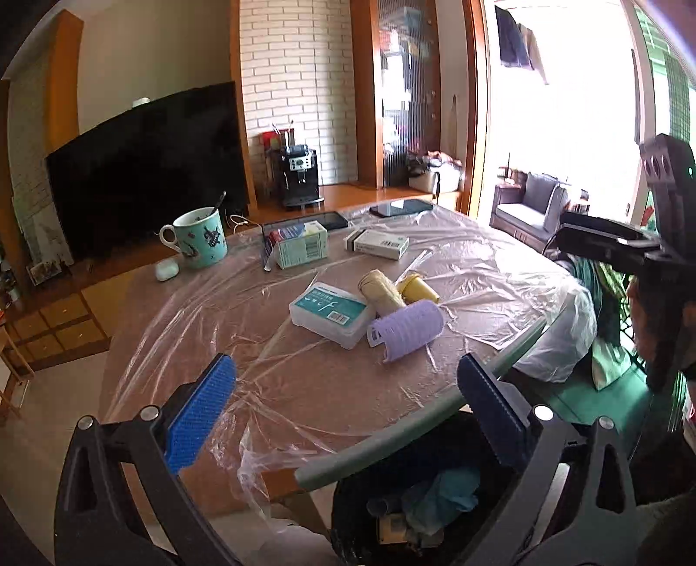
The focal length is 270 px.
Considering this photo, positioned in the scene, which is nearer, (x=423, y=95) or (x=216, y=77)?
(x=216, y=77)

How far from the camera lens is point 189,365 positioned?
0.24m

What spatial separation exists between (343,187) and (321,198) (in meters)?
0.36

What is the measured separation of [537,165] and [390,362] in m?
3.25

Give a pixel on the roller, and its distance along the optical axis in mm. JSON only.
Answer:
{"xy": [407, 328], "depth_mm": 236}

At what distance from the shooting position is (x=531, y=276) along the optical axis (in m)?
0.35

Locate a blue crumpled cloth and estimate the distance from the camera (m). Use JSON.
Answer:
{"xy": [444, 491], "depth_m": 0.264}

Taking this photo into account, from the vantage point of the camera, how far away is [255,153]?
155.4 centimetres

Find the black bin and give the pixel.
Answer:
(362, 501)

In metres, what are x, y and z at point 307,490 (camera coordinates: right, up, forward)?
(-0.026, -0.143, 0.145)

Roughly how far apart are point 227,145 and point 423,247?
1.24 m

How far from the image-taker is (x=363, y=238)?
42.4 centimetres

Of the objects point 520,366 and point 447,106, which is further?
point 447,106

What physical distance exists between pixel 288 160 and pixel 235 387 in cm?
133.4

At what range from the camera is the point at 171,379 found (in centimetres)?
22.1

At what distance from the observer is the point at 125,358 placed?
236 millimetres

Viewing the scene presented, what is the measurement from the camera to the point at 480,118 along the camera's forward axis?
1.35 meters

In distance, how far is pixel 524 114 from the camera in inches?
79.13

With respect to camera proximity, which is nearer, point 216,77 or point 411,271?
point 411,271

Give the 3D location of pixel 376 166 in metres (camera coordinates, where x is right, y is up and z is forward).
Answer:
(0.213, 0.800, 1.682)
